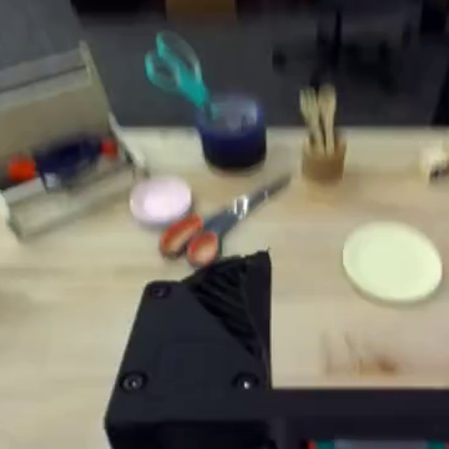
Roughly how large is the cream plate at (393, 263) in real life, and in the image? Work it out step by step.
True size ≈ 11.9 cm
Opposite edges: (342, 262), (442, 262)
Size in the image = 442 − 342 = 100 px
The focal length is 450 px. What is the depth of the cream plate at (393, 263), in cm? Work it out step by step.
Distance = focal length × true size / size in the image = 450 × 11.9 / 100 = 53.5 cm
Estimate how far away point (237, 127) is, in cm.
60.9
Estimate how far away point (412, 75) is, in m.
2.458
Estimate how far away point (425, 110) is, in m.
2.249
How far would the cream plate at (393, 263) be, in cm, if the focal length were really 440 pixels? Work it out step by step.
Distance = focal length × true size / size in the image = 440 × 11.9 / 100 = 52.4 cm
